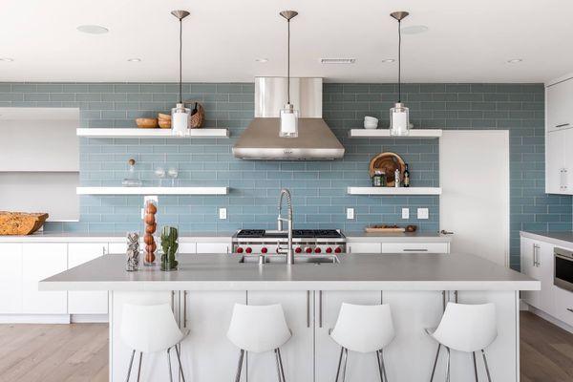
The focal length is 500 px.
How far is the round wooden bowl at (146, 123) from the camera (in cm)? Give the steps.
Opposite edges: (135, 123), (157, 123)
True size ≈ 22.7 cm
Size in the image = 157 - 135 = 22 px
Distance from the camera = focal length * true size / size in the image = 500 * 22.7 / 22 = 515.9 cm
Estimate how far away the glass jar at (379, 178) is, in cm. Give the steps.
Opposite edges: (379, 169), (379, 187)
True size ≈ 18.5 cm
Size in the image = 187 - 169 = 18 px
Distance from the camera = focal length * true size / size in the image = 500 * 18.5 / 18 = 513.9 cm
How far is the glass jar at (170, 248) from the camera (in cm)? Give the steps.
Opposite edges: (169, 226), (169, 270)
True size ≈ 26.9 cm
Size in the image = 270 - 226 = 44 px
Distance from the camera = focal length * true size / size in the image = 500 * 26.9 / 44 = 305.7 cm
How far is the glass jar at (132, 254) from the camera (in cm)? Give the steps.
Opposite edges: (133, 232), (132, 271)
True size ≈ 23.3 cm
Size in the image = sqrt((133 - 132)^2 + (271 - 232)^2) = 39 px
Distance from the camera = focal length * true size / size in the image = 500 * 23.3 / 39 = 298.7 cm
